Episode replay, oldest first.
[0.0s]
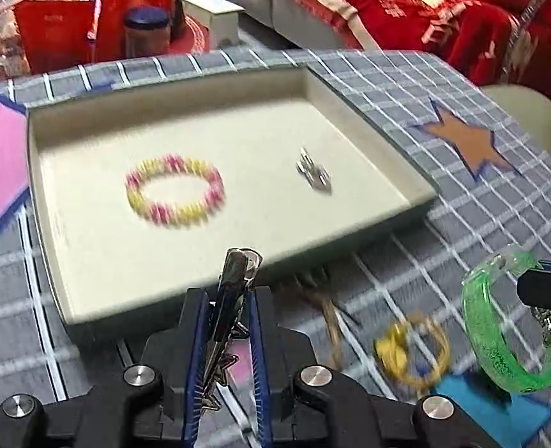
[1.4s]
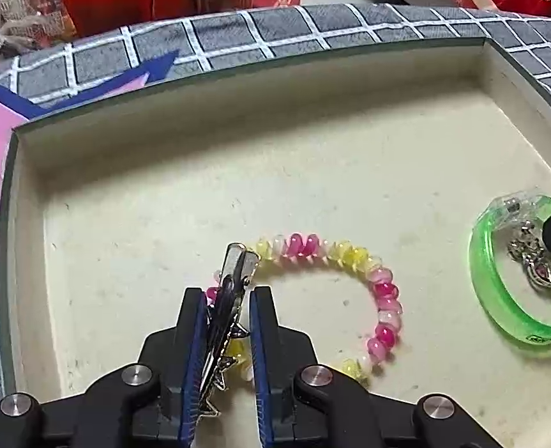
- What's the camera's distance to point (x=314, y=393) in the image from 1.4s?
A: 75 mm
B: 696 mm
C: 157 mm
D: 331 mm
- A
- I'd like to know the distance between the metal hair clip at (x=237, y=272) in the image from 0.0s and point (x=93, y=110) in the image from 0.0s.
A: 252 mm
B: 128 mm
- A
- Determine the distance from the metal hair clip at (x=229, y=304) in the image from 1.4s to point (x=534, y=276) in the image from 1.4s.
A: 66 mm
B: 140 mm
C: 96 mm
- B
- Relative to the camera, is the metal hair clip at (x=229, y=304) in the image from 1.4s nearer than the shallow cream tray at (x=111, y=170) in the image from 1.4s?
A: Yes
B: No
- A
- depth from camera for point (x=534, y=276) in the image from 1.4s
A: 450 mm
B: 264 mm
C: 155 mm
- C
